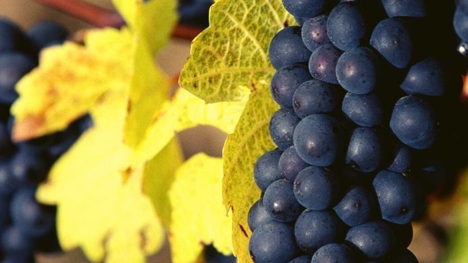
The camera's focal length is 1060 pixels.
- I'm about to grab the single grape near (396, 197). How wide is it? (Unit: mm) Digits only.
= 12
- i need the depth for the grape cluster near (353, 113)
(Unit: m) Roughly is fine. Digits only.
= 0.30
